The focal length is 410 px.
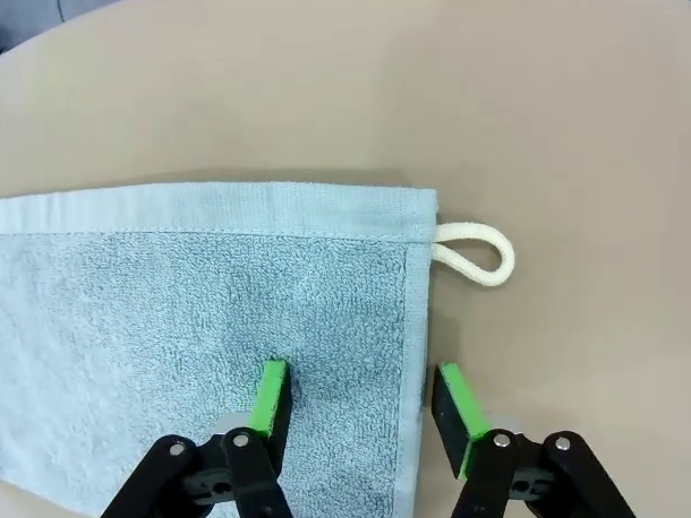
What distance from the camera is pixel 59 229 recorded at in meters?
0.155

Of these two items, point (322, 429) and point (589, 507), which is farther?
point (322, 429)

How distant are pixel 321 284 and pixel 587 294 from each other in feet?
0.329

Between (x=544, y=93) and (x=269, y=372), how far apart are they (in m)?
0.138

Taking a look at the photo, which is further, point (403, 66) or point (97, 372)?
point (97, 372)

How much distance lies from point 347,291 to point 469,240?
0.047m

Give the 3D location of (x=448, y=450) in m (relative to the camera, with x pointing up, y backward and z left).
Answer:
(-0.060, -0.116, -0.032)

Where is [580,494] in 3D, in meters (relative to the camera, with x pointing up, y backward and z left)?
(-0.052, -0.070, -0.052)

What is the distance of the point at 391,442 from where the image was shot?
0.149m

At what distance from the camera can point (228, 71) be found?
0.136m

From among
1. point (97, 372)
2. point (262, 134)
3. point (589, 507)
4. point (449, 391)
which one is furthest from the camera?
point (97, 372)

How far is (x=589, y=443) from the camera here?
148mm

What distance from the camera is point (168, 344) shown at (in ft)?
0.508

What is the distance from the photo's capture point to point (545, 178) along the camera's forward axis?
13.1cm

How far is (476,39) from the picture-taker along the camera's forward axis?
0.125 m

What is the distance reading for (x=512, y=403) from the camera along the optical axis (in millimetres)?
148

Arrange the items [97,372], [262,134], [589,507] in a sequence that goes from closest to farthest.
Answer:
[589,507] → [262,134] → [97,372]

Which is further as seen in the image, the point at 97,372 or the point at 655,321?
the point at 97,372

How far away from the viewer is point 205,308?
0.491 ft

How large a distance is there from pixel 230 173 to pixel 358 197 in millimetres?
48

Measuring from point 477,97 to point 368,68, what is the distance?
0.127 feet

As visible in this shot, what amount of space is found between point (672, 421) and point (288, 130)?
21.6 cm

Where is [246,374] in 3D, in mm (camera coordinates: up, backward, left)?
(-45, -152, 39)
